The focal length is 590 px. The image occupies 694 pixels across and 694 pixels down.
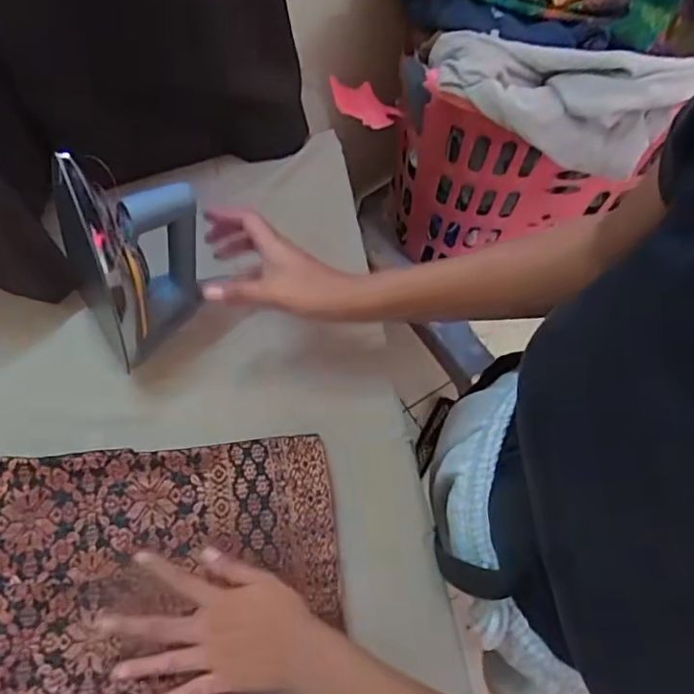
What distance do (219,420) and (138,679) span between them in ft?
0.732

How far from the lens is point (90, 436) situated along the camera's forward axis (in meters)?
0.538

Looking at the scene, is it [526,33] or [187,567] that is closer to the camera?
[187,567]

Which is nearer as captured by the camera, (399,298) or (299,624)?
(299,624)

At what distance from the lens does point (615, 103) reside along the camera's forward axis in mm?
576

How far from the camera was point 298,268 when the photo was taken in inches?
19.06

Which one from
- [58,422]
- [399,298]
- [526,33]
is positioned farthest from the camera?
[526,33]

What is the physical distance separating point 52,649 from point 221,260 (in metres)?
0.357

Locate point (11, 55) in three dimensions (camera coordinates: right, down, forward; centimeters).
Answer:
(-26.7, -23.2, 47.2)

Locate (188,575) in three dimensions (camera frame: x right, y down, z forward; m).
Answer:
(-0.134, 0.193, 0.483)

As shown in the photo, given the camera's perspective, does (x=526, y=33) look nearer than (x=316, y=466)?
No

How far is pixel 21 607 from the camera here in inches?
17.94

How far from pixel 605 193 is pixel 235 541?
61.9cm

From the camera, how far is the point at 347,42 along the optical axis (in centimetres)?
86.6

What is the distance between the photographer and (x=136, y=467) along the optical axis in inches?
20.11

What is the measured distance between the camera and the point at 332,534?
490mm

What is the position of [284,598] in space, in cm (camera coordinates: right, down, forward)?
(-4.9, 19.7, 44.9)

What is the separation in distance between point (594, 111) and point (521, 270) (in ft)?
0.764

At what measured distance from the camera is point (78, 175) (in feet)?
1.282

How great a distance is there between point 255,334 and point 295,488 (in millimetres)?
158

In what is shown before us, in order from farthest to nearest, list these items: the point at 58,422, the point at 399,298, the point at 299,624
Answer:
the point at 58,422
the point at 399,298
the point at 299,624

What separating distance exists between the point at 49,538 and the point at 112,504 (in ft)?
0.186

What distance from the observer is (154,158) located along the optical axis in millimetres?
610
